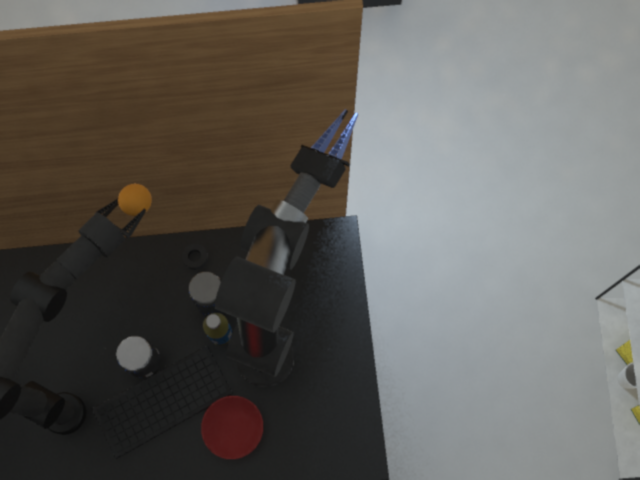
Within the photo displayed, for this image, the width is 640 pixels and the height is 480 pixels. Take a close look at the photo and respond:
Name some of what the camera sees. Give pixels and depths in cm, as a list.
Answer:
- bottle (217, 329): 180.0 cm
- jar (205, 292): 180.2 cm

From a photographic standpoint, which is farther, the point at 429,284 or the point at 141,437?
the point at 429,284

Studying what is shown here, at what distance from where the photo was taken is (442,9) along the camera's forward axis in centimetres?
300.2

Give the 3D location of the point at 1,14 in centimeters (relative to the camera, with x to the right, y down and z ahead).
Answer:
(-119.4, -84.6, 300.1)

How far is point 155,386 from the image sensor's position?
186.8 cm

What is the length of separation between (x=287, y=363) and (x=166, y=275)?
376 mm

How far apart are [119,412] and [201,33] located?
0.884 m

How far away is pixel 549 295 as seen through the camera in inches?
104.62

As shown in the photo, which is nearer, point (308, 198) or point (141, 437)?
point (308, 198)

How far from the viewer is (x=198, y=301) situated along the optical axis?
5.896ft

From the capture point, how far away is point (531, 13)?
2.996 m

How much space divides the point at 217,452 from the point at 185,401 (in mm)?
141

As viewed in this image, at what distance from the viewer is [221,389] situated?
186.2 cm

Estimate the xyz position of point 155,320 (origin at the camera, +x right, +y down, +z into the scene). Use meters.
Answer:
(-0.397, 0.194, 1.931)

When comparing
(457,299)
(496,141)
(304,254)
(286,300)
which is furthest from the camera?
(496,141)

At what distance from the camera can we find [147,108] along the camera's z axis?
1.799m

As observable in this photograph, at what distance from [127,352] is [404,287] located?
1126 mm

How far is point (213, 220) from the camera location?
252.8cm
